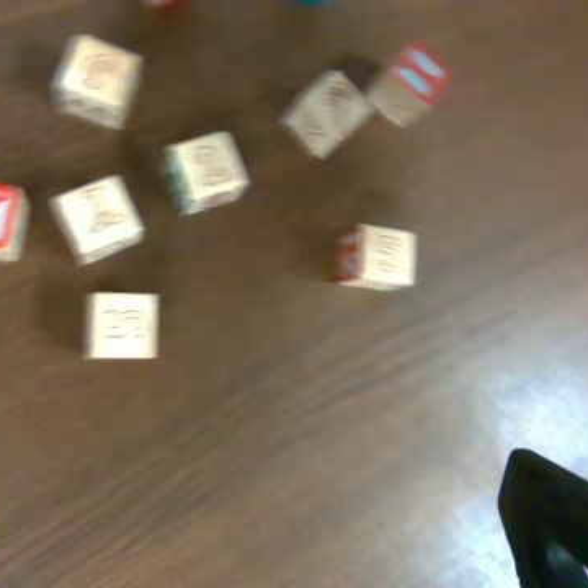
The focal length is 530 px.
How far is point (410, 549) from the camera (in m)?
0.30
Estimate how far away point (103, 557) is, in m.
0.26
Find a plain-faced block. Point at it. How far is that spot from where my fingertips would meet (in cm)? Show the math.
Where the fingertips would meet: pixel (239, 483), depth ≈ 9.5 cm
Plain-faced block: pixel (123, 324), depth ≈ 24.9 cm
Forward = object depth - fingertip depth = 24.9 - 9.5 = 15.4 cm
Right of the fingertips ≈ -5.6 cm
Down from the fingertips ≈ -2.0 cm
Straight-line distance = sqrt(forward^2 + right^2 + down^2) = sqrt(15.4^2 + (-5.6)^2 + (-2.0)^2) = 16.5 cm
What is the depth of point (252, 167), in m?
0.31
